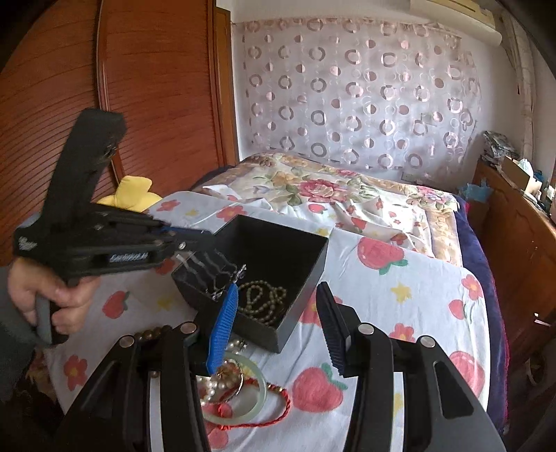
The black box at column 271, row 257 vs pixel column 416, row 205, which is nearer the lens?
The black box at column 271, row 257 is closest.
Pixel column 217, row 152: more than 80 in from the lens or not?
No
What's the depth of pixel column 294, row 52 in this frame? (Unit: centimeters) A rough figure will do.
The depth is 142 cm.
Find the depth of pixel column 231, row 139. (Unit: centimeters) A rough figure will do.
Approximately 210 cm.
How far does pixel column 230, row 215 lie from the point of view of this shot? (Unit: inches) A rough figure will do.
About 15 in from the camera.
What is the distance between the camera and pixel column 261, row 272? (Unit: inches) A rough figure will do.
I'd say 11 in.
